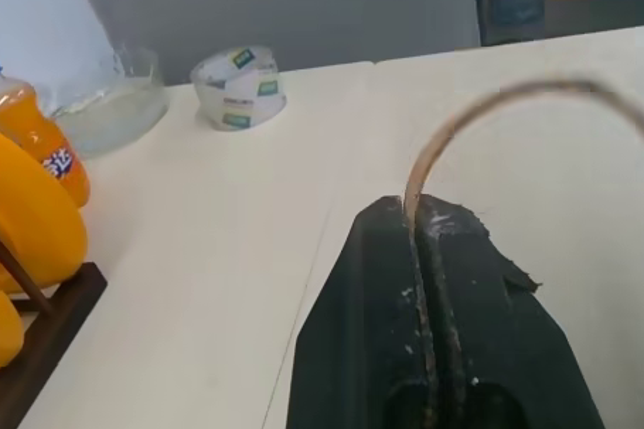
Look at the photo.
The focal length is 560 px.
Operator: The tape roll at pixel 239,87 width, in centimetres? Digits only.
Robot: 8.9
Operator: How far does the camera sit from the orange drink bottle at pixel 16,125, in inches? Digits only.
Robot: 18.2
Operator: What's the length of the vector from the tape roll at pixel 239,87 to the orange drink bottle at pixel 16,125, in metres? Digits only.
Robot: 0.200
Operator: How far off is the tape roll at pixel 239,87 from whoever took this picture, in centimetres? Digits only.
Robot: 56.1
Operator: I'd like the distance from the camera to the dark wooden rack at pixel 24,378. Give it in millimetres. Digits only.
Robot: 342
